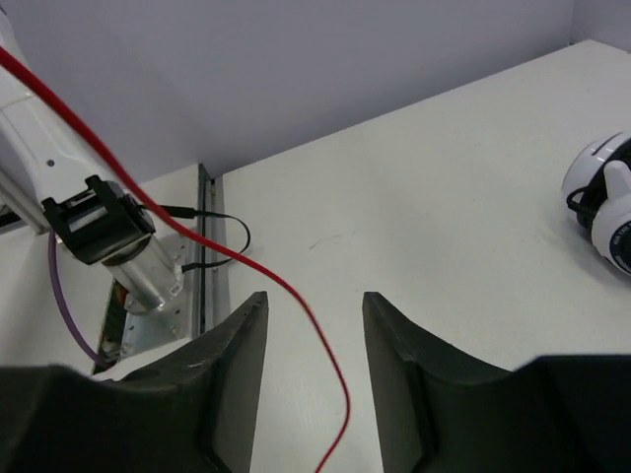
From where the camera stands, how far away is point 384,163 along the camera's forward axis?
0.582 meters

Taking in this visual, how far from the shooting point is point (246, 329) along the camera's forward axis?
4.26 inches

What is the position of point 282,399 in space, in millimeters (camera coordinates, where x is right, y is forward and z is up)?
(-35, 358, -148)

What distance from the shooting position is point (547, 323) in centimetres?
34.1

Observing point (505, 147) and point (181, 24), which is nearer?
point (505, 147)

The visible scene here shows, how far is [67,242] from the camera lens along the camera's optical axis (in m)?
0.377

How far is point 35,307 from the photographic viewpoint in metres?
0.555

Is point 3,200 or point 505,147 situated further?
point 3,200

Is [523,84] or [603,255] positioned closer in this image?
[603,255]

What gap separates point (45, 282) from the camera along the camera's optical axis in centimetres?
59.4

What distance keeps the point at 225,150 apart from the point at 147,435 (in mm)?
705

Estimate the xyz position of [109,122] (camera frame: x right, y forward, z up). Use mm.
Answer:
(-351, 641, 195)

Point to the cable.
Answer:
(293,293)

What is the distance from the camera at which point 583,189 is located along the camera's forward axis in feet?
1.132

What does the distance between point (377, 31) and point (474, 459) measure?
69.9 cm

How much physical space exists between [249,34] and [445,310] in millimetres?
507

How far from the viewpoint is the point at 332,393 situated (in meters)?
0.350

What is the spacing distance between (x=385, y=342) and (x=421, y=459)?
0.121 feet
